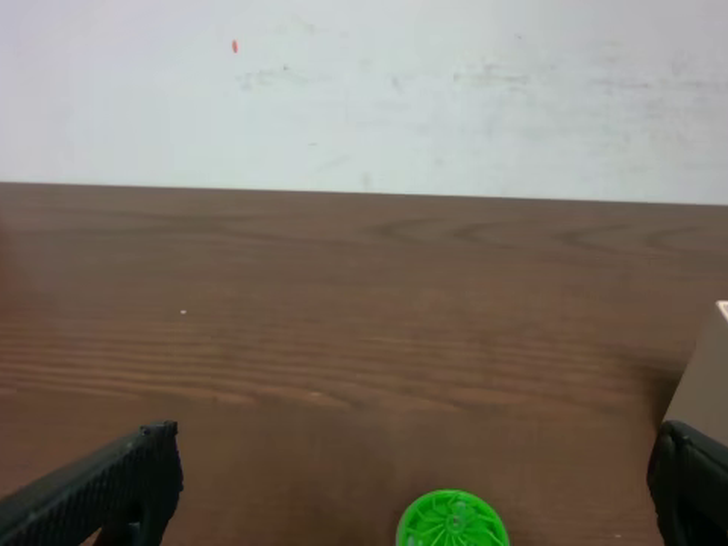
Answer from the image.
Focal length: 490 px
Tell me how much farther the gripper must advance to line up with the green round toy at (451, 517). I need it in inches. about 3.4 inches
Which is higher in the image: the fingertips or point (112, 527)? the fingertips
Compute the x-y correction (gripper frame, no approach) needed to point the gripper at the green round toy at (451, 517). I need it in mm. 21 millimetres to the right, 132 millimetres down
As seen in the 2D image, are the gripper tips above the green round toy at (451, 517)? yes
